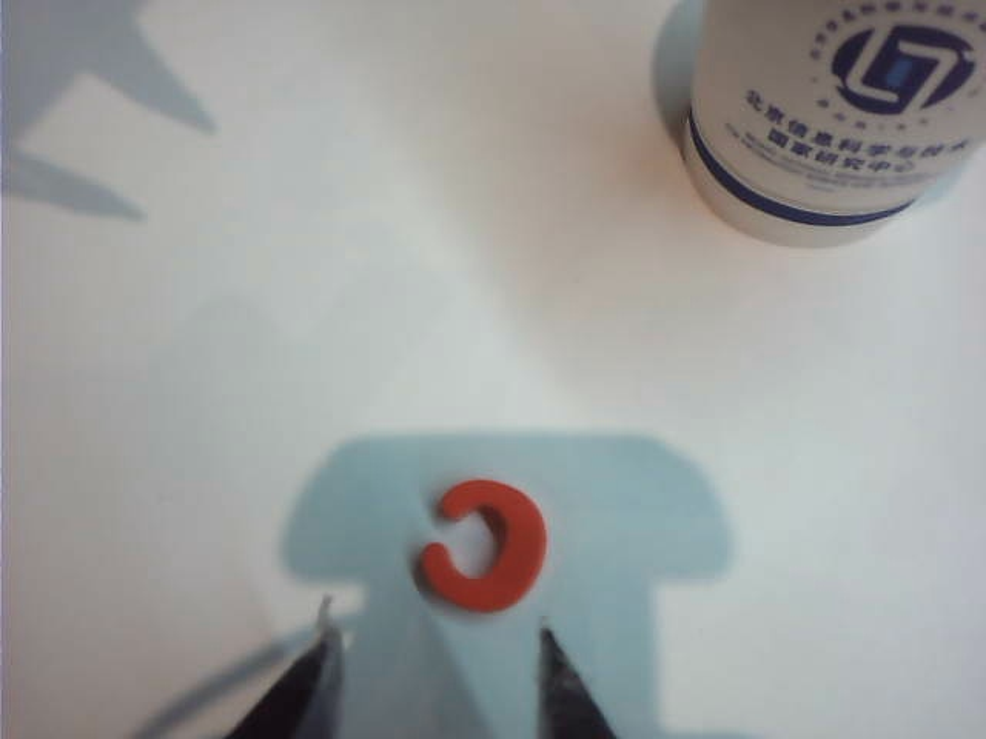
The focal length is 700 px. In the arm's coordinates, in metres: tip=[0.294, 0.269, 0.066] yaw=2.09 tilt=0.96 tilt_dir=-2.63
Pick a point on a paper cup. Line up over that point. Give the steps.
Paper cup: pixel (826, 122)
Going straight down, the gripper lands at: (452, 647)
Offset right in the image ≈ 0.060 m
Offset up in the image ≈ 0.080 m
Image right, in the arm's axes = (cos(yaw), sin(yaw)) = (cos(2.09), sin(2.09)) = (-0.496, 0.868)
Image up, in the arm's axes = (-sin(yaw), cos(yaw)) = (-0.868, -0.496)
Move = offset right × image right + offset up × image up = 0.060 × (-0.496, 0.868) + 0.080 × (-0.868, -0.496) = (-0.099, 0.012) m
Goal = tip + move = (0.294, 0.269) + (-0.099, 0.012) = (0.195, 0.281) m
Length of the move = √((-0.099)² + 0.012²) = 0.100 m
Lined up before the move (within 0.02 m)? 0.100 ≥ 0.02, so no
